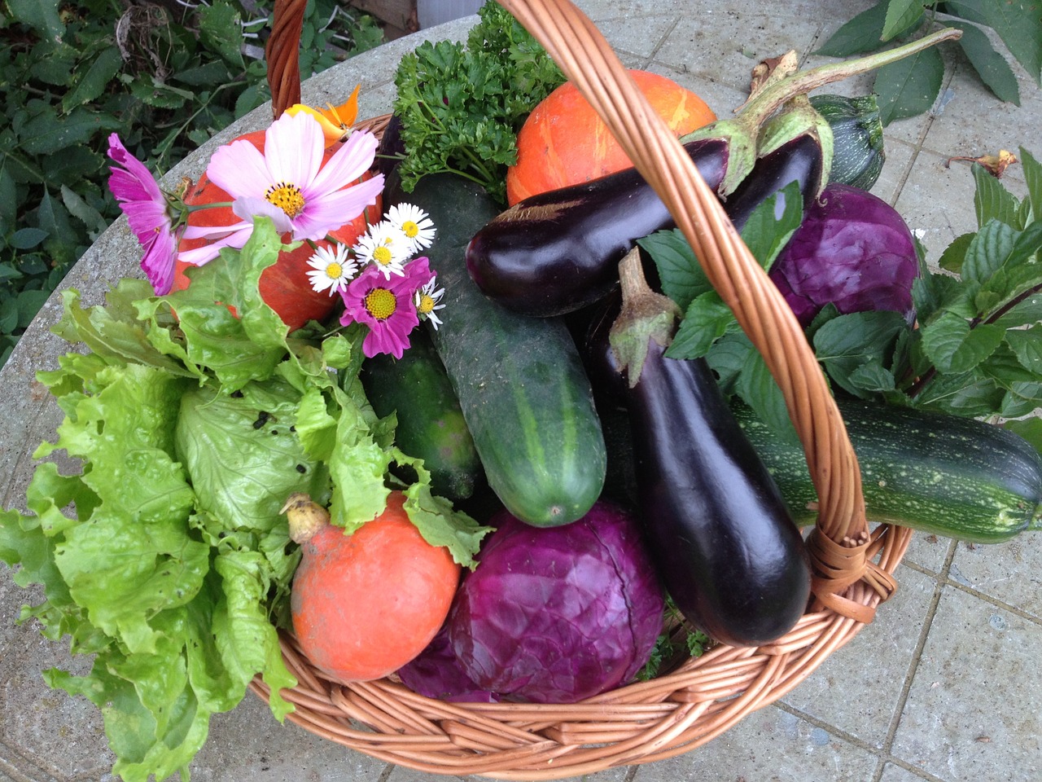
the orange hokkaido pumpkin at (287, 266) how wide
[cm] Return JSON. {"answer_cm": 10.9}
the green cucumber at (510, 371) how wide
[cm] Return JSON. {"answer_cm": 6.9}
Please estimate how far the small orange pumpkin at (588, 138) lies from the orange hokkaido pumpkin at (287, 266). [cm] Return JSON. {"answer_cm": 19.1}
